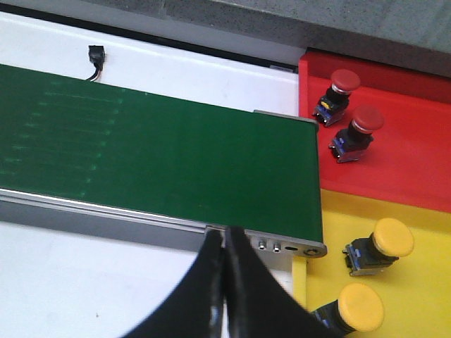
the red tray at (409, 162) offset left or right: 24.8 cm to the right
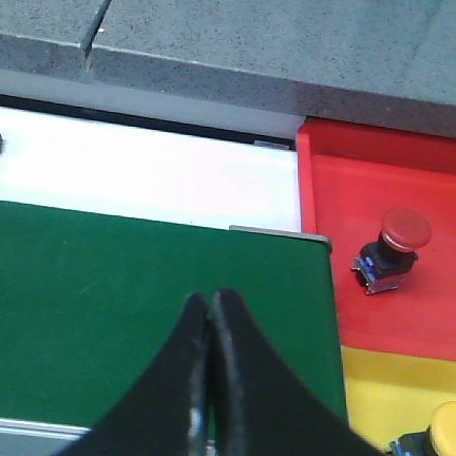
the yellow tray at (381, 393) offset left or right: 12.3 cm to the right
